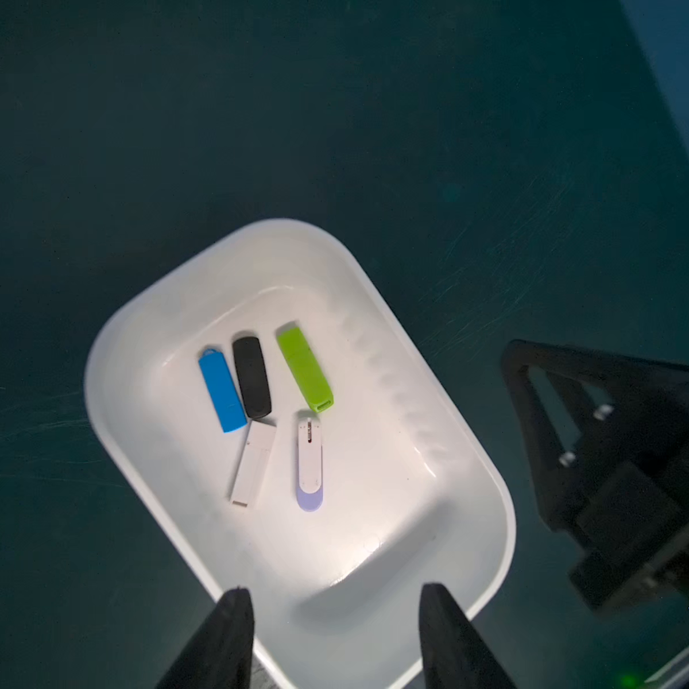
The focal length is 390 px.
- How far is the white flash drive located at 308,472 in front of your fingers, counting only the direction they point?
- ~14.0 centimetres
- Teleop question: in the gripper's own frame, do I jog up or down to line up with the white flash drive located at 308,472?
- down
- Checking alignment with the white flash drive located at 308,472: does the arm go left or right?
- left
